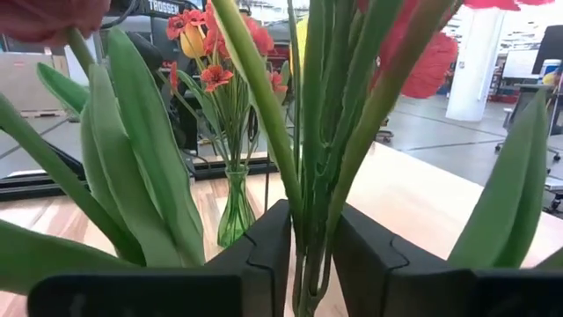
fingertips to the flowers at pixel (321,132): 37mm
